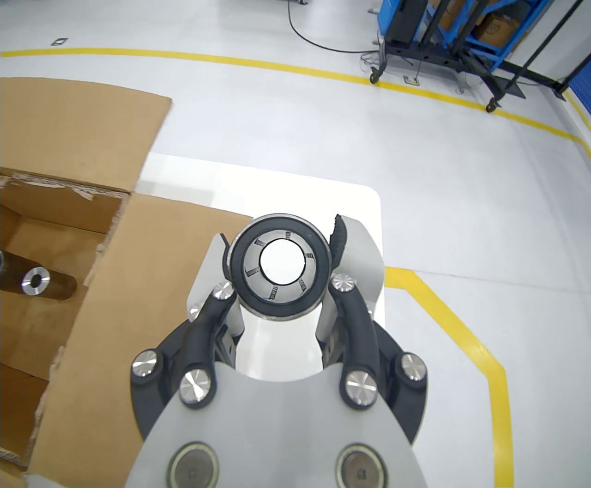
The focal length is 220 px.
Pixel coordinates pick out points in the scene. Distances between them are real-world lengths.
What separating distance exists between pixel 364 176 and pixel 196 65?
53.57 inches

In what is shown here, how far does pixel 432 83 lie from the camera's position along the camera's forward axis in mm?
1670

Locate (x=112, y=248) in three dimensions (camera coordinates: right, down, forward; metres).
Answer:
(-0.153, 0.012, 0.185)

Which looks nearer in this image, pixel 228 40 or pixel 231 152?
pixel 231 152

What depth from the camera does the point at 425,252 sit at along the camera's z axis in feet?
3.46

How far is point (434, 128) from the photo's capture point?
57.11 inches

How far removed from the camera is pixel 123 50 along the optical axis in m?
1.37

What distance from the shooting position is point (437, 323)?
912mm

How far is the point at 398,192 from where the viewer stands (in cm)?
119.4

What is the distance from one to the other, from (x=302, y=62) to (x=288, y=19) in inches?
26.06

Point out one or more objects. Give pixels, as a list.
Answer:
- metal cylinder (37, 283)

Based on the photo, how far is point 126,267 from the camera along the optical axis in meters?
0.18

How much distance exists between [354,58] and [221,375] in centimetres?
220.5

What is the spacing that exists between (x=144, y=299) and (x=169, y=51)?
6.334 feet

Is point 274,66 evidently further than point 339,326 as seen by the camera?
Yes

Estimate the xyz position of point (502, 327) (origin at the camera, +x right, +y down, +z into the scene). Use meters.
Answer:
(0.972, 0.423, 0.920)

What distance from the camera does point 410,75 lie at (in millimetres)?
1655
